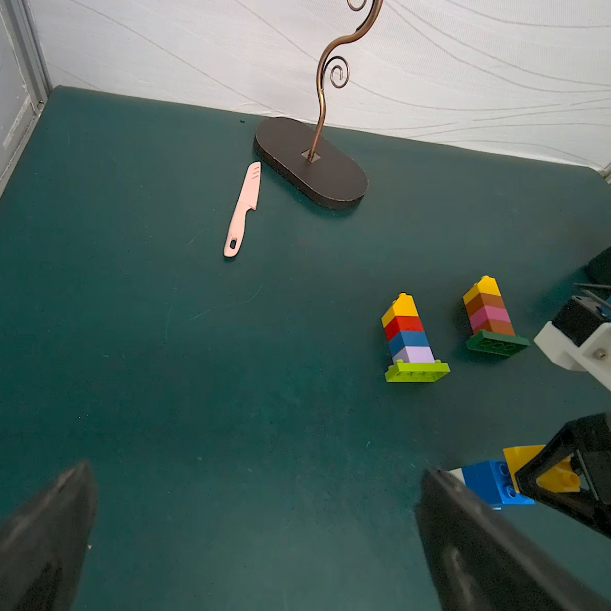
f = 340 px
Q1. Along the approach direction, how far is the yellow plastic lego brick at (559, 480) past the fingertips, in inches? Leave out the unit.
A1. 4.3

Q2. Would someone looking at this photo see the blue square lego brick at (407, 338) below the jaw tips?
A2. no

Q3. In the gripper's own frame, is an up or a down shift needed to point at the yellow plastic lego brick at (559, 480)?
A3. down

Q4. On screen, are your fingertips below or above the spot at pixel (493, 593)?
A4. above

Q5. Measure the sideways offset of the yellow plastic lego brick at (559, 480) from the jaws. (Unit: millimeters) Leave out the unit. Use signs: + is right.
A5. 230

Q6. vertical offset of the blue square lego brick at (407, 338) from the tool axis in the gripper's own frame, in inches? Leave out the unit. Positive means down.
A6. 5.2

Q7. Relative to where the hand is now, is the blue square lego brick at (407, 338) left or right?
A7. right

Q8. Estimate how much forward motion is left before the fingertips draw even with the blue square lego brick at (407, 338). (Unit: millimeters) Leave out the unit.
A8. 272

